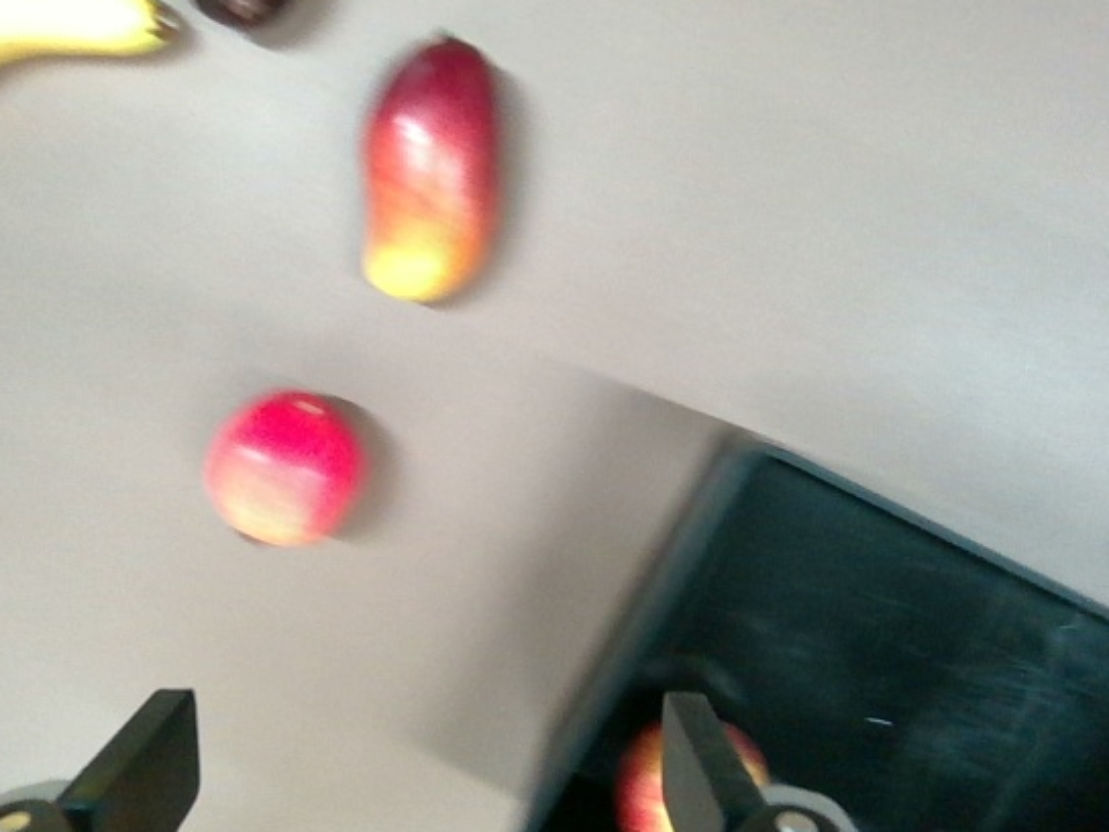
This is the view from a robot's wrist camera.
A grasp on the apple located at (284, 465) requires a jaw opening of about 7.7cm.
